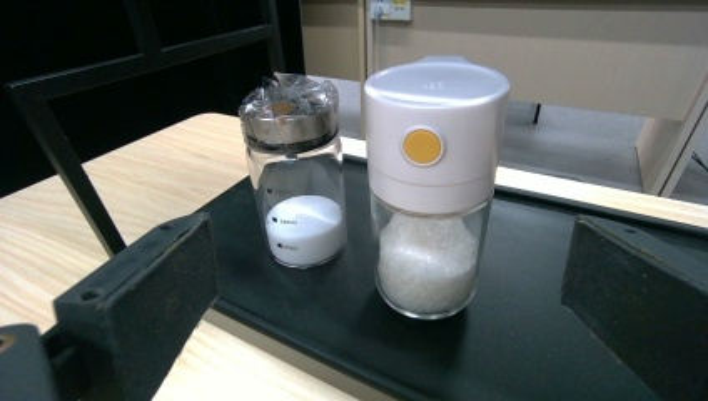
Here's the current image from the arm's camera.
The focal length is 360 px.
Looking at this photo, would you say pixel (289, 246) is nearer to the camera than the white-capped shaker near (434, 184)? no
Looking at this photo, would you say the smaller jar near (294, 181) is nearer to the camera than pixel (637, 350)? no
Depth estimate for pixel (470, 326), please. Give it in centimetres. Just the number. 20.4
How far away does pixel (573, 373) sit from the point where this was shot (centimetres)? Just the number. 17.8
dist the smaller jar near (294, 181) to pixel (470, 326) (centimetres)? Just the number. 12.8
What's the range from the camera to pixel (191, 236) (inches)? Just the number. 2.9
